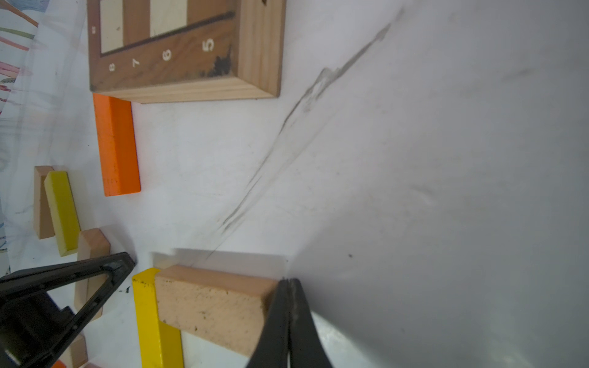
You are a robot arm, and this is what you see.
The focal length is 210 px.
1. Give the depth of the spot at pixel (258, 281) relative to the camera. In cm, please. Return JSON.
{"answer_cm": 10.1}
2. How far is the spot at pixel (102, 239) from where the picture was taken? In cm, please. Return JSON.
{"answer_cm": 19.1}
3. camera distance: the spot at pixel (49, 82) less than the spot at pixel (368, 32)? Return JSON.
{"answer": false}
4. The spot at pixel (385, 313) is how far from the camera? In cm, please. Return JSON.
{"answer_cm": 7.7}
